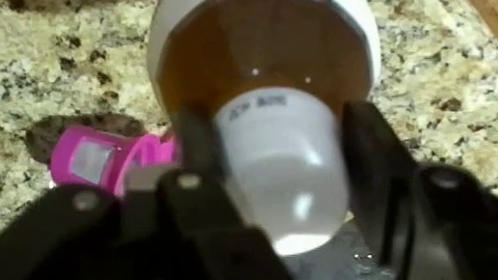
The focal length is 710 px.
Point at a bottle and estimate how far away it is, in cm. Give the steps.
Pixel: (262, 31)
Edge pixels: (150, 29), (378, 67)
Span in pixels = √((378 − 150)² + (67 − 29)²) = 231 px
True span ≈ 6.1 cm
Depth = focal length × true span / span in pixels = 710 × 6.1 / 231 = 18.7 cm
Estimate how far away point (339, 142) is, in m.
0.160
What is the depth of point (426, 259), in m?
0.114
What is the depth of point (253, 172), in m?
0.149
